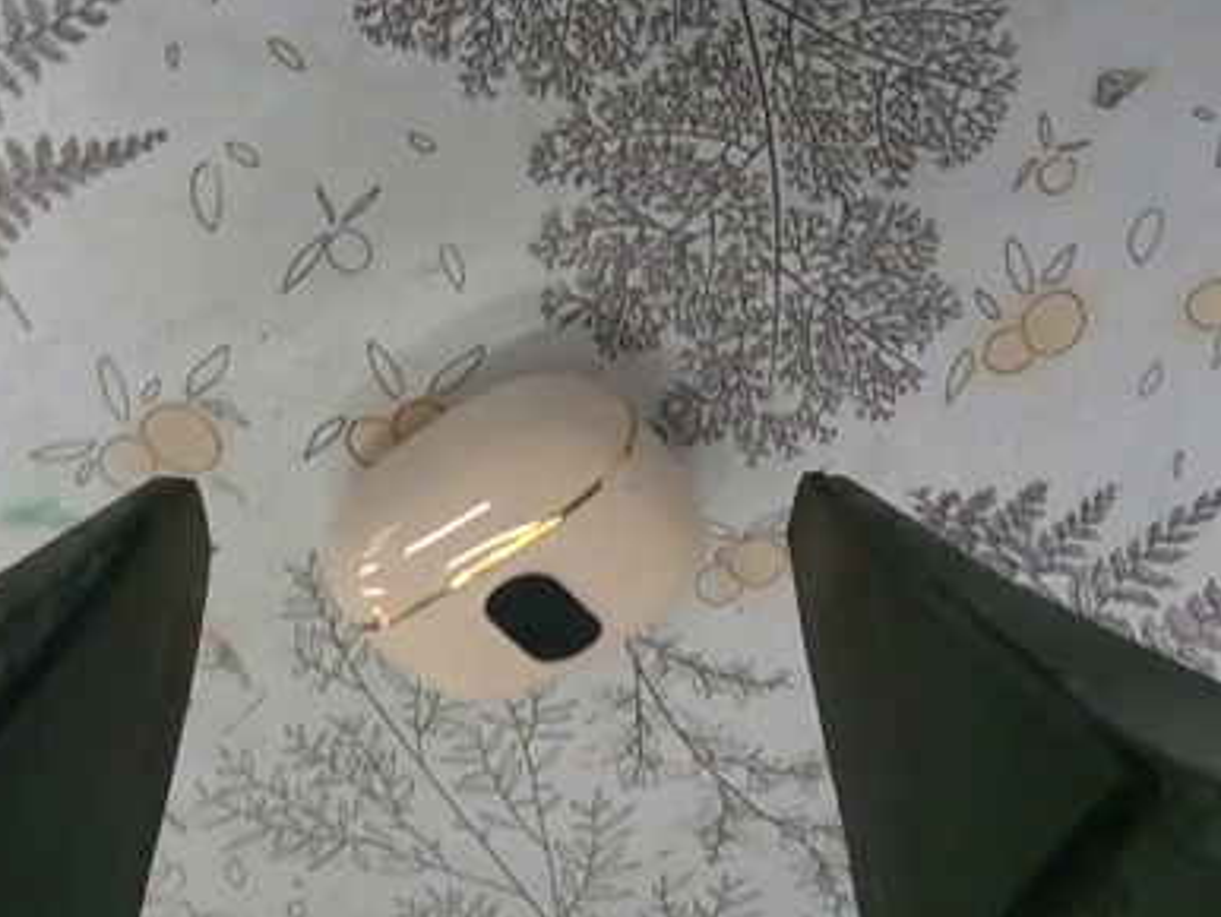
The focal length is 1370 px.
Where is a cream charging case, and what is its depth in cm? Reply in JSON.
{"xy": [514, 548], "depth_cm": 19.2}
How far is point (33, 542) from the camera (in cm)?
21.8
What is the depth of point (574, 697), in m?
0.240
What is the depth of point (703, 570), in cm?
22.6
